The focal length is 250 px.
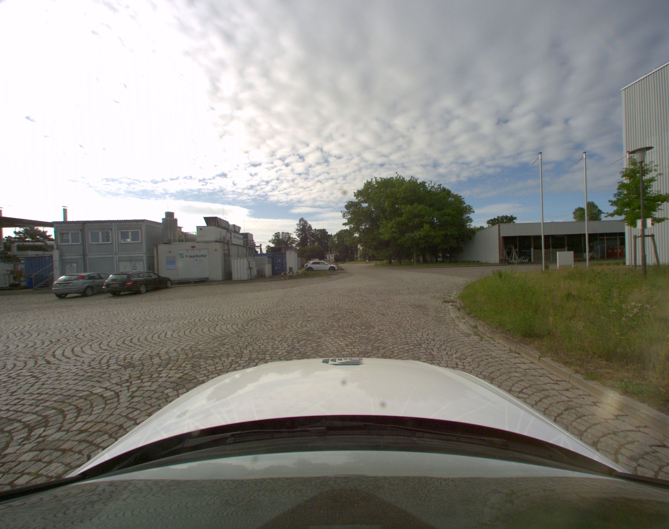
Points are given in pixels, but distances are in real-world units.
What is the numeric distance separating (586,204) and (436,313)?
17952mm

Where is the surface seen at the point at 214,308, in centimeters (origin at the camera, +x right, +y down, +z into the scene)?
(-430, 155, 864)

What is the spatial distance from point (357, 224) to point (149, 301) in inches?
1402

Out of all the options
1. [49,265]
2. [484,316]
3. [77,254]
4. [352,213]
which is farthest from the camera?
[352,213]

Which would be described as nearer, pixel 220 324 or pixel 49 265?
pixel 220 324

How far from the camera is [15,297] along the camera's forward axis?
16.9 metres

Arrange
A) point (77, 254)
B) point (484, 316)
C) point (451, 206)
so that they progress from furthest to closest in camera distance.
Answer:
point (451, 206) > point (77, 254) > point (484, 316)

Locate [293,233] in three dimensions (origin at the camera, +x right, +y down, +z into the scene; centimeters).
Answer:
(-540, -336, 2925)

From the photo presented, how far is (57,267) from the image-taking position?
70.9 ft

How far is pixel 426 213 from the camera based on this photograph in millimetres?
35397

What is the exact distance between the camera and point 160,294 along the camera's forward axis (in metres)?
15.7

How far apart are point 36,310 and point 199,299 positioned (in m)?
6.97

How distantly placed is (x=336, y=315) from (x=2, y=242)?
152 feet

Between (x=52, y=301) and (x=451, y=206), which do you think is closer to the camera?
(x=52, y=301)

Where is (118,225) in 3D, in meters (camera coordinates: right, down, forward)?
(-19.51, -3.31, 22.11)

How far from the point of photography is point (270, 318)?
701cm

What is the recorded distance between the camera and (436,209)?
4261 cm

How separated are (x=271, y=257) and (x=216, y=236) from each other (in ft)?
22.8

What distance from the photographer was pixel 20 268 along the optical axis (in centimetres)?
2596

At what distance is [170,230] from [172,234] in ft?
1.31

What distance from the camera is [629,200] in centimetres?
1240

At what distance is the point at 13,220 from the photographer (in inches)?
1017
